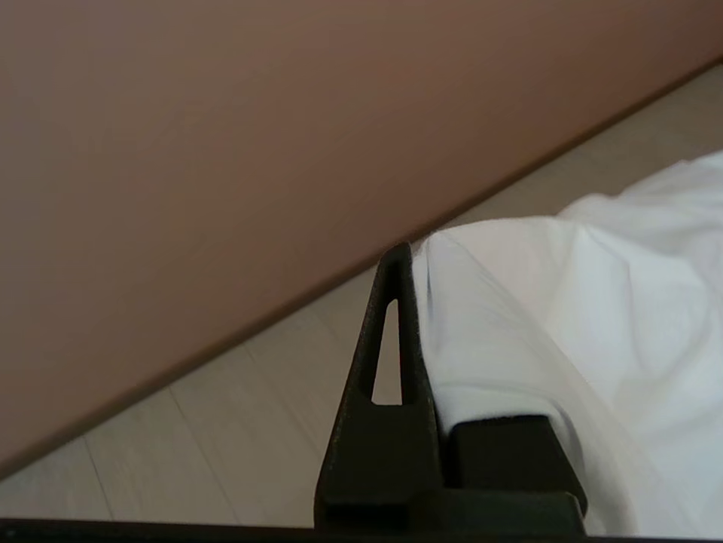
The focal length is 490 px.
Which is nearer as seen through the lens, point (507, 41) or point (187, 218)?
point (187, 218)

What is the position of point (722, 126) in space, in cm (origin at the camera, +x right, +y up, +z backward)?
(134.2, 54.0, -177.6)

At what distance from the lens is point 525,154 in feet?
4.96

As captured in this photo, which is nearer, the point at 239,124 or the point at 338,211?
the point at 239,124

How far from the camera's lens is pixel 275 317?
1.26 m

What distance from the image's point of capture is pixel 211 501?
3.321 feet

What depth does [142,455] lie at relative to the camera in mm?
1104

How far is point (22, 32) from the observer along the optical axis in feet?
2.15

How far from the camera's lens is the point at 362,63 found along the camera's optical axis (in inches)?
38.99

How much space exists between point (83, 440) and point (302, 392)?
0.52 meters

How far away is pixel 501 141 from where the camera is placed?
1.40 metres

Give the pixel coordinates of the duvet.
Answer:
[648,340]

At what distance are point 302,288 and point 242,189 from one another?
1.131 feet

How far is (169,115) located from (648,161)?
5.095 feet

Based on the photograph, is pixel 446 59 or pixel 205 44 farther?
pixel 446 59

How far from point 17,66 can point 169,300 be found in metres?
0.49

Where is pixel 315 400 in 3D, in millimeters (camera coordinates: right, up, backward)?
(-105, -298, -1140)

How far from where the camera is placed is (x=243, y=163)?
95.7 cm
